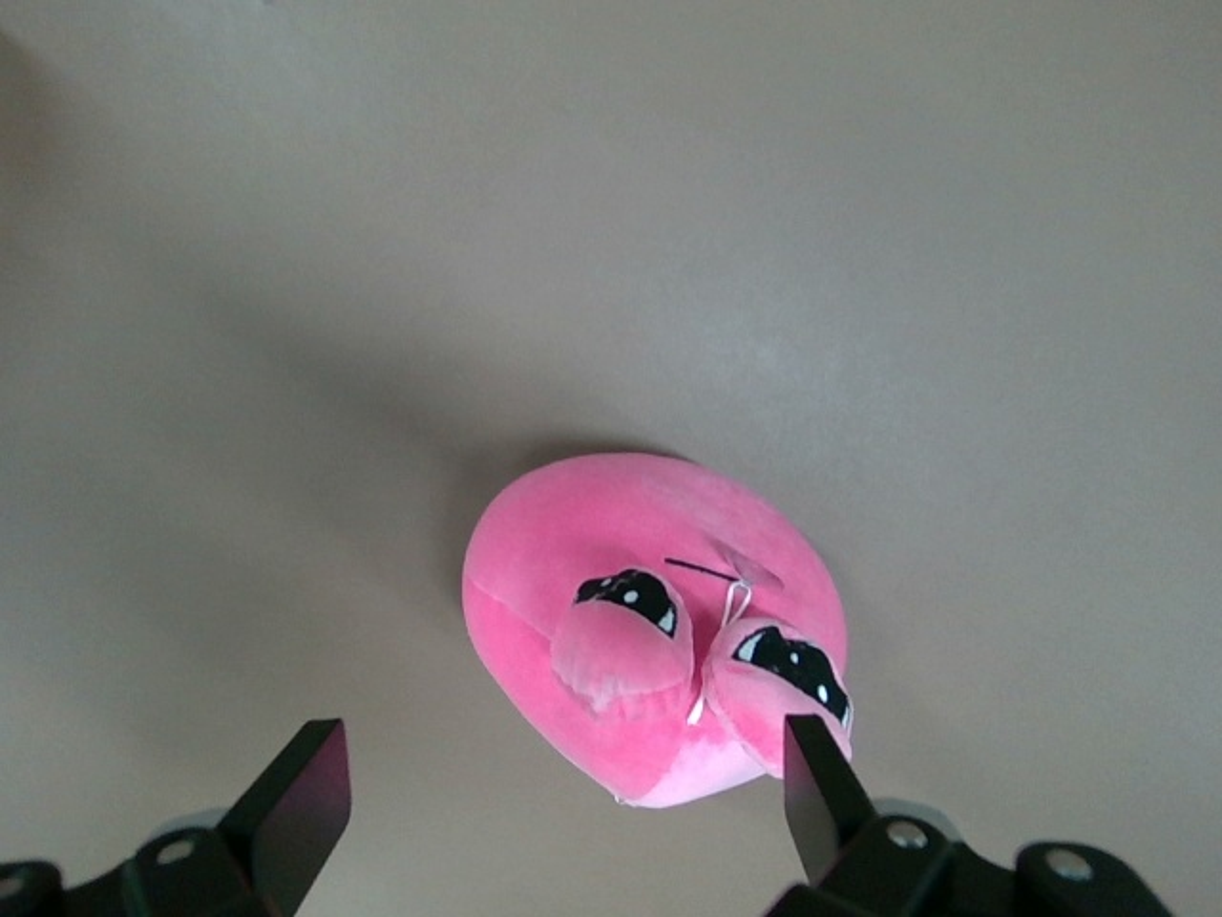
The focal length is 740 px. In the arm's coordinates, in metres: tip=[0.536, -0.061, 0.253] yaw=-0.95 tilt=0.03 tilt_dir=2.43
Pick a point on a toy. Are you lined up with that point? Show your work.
Toy: at (640, 621)
Going straight down, the gripper lands at: (588, 613)
Offset right in the picture ≈ 0.017 m
Offset up in the picture ≈ -0.001 m
Picture right, in the arm's axes = (cos(yaw), sin(yaw)) = (cos(-0.95), sin(-0.95)) = (0.582, -0.813)
Picture up, in the arm's axes = (-sin(yaw), cos(yaw)) = (0.813, 0.582)
Move = offset right * picture right + offset up * picture up = 0.017 * (0.582, -0.813) + (-0.001) * (0.813, 0.582) = (0.009, -0.014) m
Target = tip + move = (0.536, -0.061) + (0.009, -0.014) = (0.545, -0.075) m
Distance to move = sqrt(0.009^2 + (-0.014)^2) = 0.017 m
Lined up (within 0.02 m)? 0.017 < 0.02, so yes
